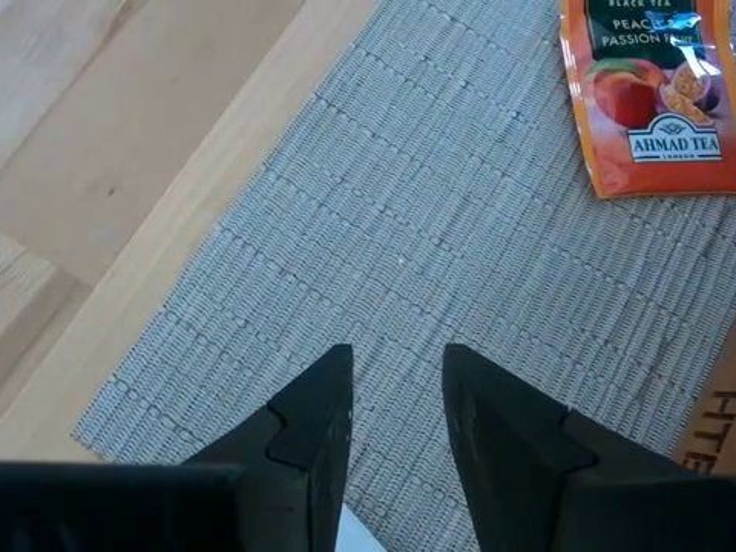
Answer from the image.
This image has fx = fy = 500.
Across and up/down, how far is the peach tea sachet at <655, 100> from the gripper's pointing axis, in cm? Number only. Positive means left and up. -10.4, 5.6
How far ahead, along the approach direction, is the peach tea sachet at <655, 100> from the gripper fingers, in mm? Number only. 93
